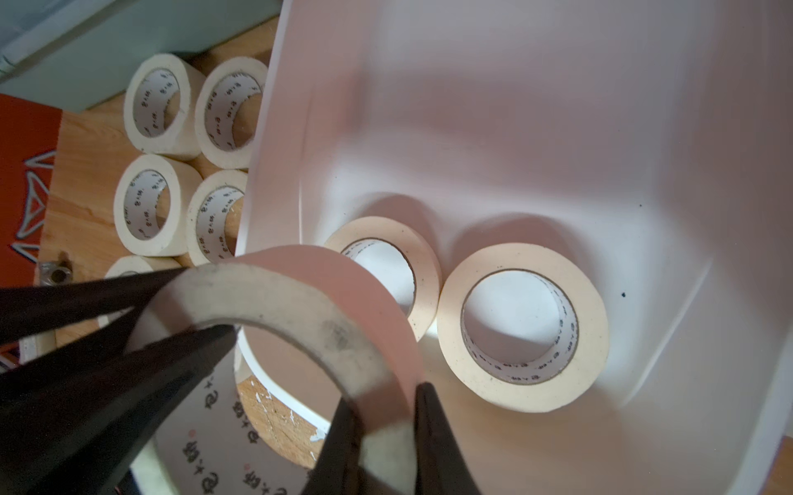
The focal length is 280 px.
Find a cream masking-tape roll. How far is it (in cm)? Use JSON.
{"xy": [163, 76], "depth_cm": 36.9}
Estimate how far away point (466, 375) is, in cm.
21.7
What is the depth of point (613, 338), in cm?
21.8
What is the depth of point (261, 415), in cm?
31.0
